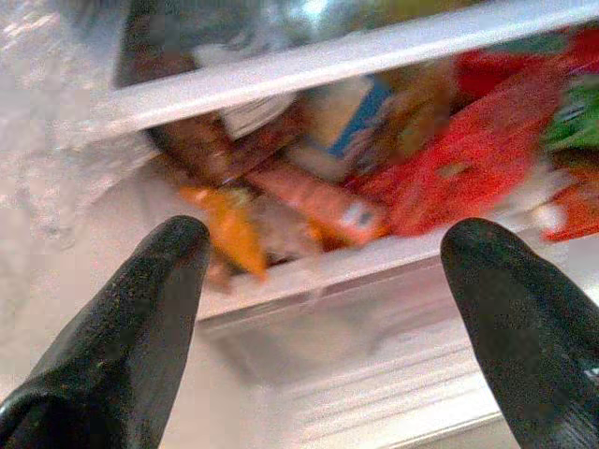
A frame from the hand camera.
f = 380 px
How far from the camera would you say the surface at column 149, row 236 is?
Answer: About 9.2 cm.
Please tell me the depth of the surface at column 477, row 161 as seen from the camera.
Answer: Approximately 33.8 cm.
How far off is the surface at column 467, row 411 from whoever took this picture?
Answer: Roughly 54.4 cm from the viewpoint.
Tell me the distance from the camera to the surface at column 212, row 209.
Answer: Roughly 33.7 cm from the viewpoint.
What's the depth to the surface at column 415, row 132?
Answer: About 35.6 cm.
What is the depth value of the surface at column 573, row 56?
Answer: The surface at column 573, row 56 sits about 32.1 cm away.
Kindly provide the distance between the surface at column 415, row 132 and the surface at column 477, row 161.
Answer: About 6.1 cm apart.
